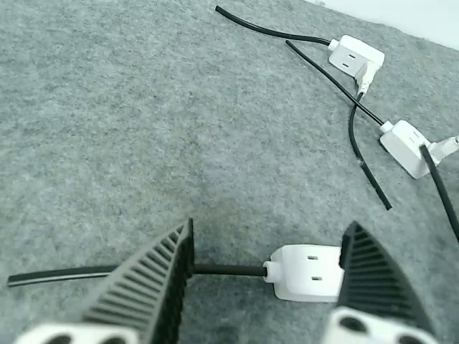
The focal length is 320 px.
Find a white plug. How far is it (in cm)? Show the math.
Position in the image: (305, 272)
Opposite edges: (302, 301), (304, 244)
Apparent size = √((304 − 302)² + (301 − 244)²) = 57 px
Actual size ≈ 3.2 cm
Depth = focal length × actual size ÷ apparent size = 320 × 3.2 ÷ 57 = 18.0 cm
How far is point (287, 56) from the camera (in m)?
0.347
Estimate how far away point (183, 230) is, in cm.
11.6
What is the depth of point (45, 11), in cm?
26.6
